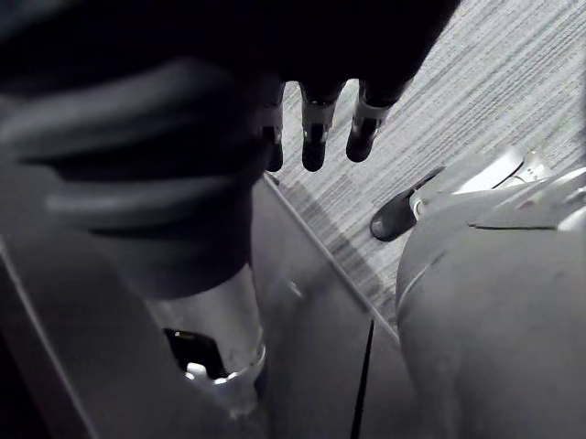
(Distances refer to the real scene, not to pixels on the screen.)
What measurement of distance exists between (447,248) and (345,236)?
492 millimetres

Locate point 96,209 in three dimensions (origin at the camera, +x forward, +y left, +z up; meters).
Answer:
(0.051, 0.035, 0.004)

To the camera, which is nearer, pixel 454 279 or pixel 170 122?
pixel 170 122

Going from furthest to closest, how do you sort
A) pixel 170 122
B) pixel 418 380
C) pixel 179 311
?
pixel 418 380
pixel 179 311
pixel 170 122

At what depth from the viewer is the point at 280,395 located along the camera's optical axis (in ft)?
0.399

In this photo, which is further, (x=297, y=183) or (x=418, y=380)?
(x=297, y=183)

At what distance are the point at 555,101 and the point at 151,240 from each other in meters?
0.697

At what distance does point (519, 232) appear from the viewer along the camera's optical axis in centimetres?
11.8

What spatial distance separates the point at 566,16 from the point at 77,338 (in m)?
0.798

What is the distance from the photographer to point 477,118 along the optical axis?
524mm

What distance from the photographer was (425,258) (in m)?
0.136

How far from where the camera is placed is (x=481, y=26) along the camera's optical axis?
1.708 ft

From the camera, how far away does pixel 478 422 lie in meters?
0.073

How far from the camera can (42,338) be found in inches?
2.71

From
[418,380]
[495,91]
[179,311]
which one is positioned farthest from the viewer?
[495,91]

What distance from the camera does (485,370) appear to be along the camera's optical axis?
0.079 metres

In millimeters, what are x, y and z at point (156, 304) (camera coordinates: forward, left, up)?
(67, 32, -18)

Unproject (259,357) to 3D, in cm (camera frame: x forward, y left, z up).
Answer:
(9.3, 0.9, -4.3)

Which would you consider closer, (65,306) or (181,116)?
(181,116)

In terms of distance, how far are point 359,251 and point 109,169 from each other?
592 mm

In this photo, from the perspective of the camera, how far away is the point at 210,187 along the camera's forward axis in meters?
0.055

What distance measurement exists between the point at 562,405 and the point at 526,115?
61.4 cm

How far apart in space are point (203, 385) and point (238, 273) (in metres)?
0.046
